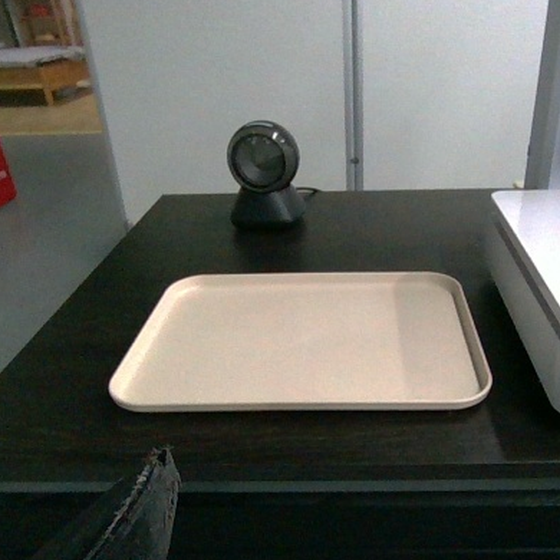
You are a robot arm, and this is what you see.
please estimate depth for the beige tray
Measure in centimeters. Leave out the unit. 52.0
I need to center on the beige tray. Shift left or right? left
